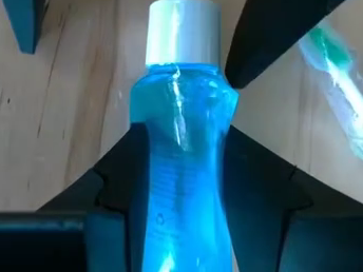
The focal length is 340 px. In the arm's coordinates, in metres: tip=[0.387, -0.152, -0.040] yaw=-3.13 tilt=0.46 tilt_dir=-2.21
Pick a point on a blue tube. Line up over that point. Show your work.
Blue tube: pixel (178, 169)
Spot straight below the gripper: (179, 145)
Gap right in the image ≈ -0.008 m
Gap up in the image ≈ -0.004 m
Image right, in the arm's axes = (cos(yaw), sin(yaw)) = (cos(-3.13), sin(-3.13)) = (-1.000, -0.012)
Image up, in the arm's axes = (-sin(yaw), cos(yaw)) = (0.012, -1.000)
Move = gap right × image right + gap up × image up = -0.008 × (-1.000, -0.012) + (-0.004) × (0.012, -1.000) = (0.008, 0.004) m
Target = tip + move = (0.387, -0.152) + (0.008, 0.004) = (0.395, -0.148) m
Length of the move = √(0.008² + 0.004²) = 0.009 m
Lined up before the move (within 0.02 m)? 0.009 < 0.02, so yes
